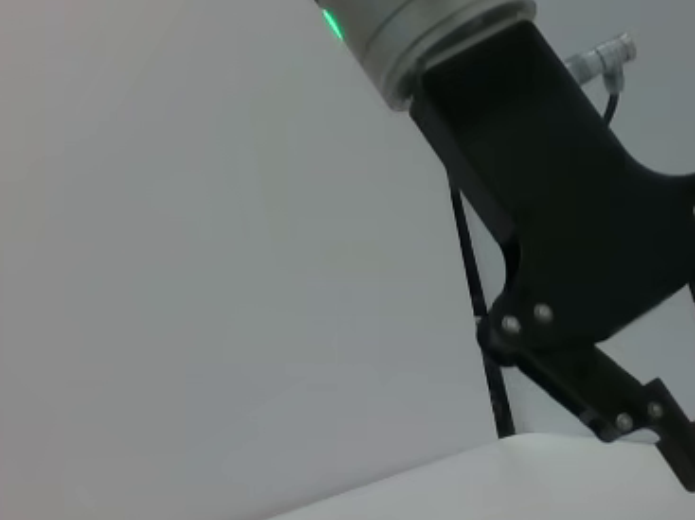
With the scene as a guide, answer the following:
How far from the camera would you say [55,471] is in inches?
35.63

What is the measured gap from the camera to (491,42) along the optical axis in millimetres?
329

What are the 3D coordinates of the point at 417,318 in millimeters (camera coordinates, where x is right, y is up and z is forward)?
(62, -53, 1022)

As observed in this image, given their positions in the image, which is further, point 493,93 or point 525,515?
point 525,515

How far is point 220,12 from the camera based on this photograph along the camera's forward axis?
96.6 cm

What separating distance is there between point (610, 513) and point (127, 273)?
0.421 metres

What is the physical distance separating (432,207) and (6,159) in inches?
14.23

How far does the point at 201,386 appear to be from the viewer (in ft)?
3.106

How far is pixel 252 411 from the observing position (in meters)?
0.962

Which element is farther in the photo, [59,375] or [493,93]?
[59,375]

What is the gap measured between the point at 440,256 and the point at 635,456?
0.259 meters

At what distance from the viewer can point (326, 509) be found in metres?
0.930

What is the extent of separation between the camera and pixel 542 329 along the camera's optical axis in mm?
319

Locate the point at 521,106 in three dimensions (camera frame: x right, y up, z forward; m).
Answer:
(0.050, 0.044, 0.326)

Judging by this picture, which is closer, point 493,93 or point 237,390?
point 493,93

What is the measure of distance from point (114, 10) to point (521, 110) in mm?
671

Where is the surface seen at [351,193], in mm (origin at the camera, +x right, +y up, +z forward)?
(3, 58, 1003)

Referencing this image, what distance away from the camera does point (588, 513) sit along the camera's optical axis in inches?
29.72

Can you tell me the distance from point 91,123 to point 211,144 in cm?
9.5

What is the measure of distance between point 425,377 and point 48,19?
17.06 inches

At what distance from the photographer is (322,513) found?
3.008 feet
